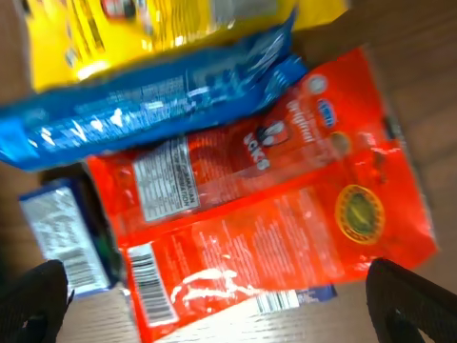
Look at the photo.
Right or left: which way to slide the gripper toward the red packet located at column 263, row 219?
right
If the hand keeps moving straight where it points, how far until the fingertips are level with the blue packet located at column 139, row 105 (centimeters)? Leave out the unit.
7.4
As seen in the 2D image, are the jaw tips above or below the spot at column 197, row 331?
above
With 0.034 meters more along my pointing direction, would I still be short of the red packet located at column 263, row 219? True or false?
true
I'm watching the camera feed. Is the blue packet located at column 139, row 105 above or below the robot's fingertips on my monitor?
above
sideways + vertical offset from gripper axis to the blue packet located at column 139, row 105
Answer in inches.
1.4 left, 1.5 up
